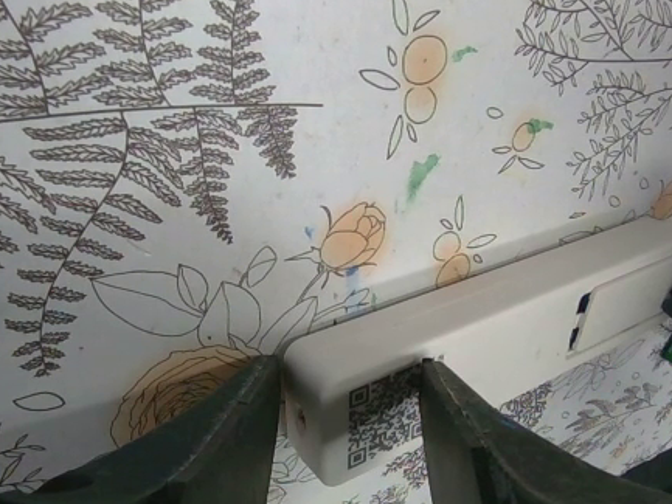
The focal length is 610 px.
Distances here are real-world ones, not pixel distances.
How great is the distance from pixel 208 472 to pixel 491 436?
4.3 cm

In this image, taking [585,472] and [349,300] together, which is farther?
[349,300]

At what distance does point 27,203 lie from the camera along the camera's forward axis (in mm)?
107

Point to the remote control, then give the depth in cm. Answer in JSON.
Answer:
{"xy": [520, 309], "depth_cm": 16.2}

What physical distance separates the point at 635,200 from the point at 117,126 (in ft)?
0.571

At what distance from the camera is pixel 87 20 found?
0.336 ft

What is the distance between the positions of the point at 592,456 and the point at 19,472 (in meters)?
0.245

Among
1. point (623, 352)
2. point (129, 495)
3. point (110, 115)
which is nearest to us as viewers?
point (129, 495)

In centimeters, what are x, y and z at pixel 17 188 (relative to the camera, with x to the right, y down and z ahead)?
(-5.4, -1.1, 10.6)

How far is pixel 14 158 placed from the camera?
0.104 meters

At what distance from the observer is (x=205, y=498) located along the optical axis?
3.04 inches

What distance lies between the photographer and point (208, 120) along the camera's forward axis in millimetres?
119

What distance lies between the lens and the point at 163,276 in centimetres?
12.6

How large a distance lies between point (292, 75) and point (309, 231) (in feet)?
0.114

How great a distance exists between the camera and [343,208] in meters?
0.144

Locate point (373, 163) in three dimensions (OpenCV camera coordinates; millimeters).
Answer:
(9, -20, 144)

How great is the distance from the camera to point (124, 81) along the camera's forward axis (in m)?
0.109

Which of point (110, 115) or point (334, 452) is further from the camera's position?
point (334, 452)
